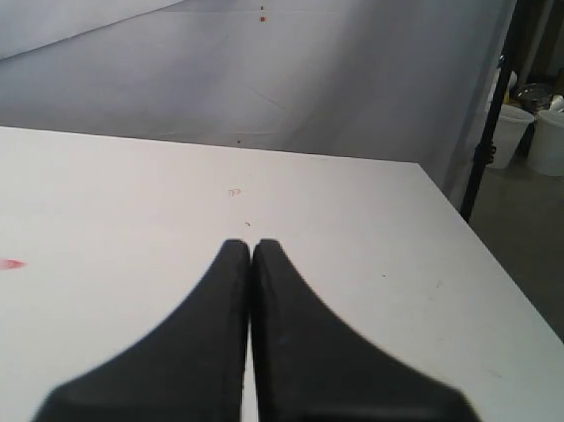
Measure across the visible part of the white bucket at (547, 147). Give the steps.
True size: about 33.5 cm
Opposite edges: (545, 110), (545, 174)
Apparent size = 174 - 110 = 64 px
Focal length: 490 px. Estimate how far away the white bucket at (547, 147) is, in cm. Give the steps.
Distance from the camera = focal length * true size / apparent size = 490 * 33.5 / 64 = 256.5 cm
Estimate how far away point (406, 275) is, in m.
0.48
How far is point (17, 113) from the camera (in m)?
0.96
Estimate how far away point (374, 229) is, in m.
0.55
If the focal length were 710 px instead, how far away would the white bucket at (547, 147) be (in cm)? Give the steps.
Distance from the camera = focal length * true size / apparent size = 710 * 33.5 / 64 = 371.6 cm
